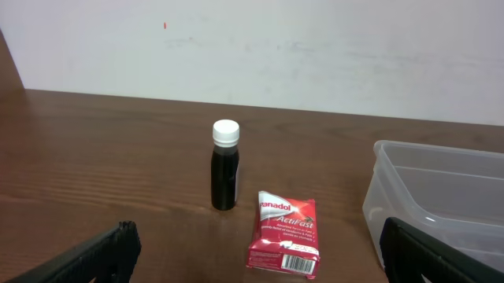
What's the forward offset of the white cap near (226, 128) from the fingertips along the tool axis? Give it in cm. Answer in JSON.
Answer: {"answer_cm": 18.7}
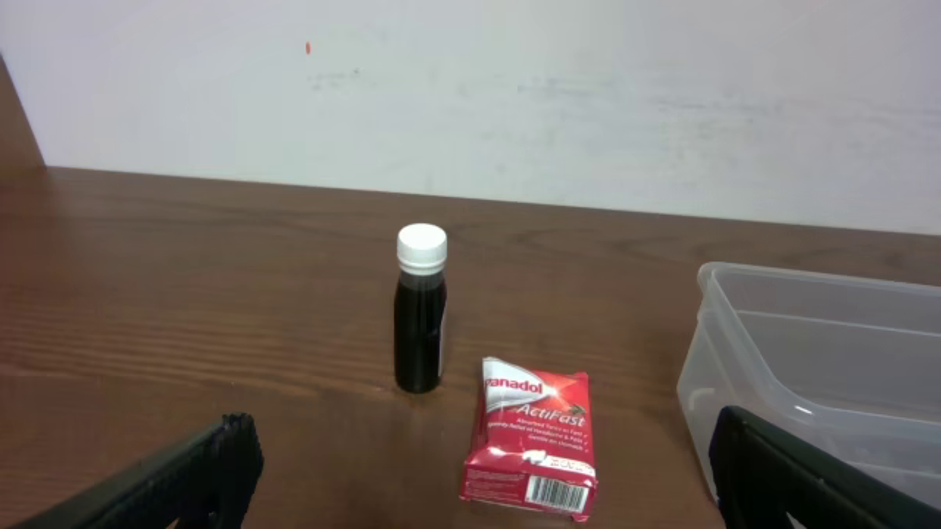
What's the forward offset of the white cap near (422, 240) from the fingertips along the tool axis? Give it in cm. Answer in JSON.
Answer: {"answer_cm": 18.7}
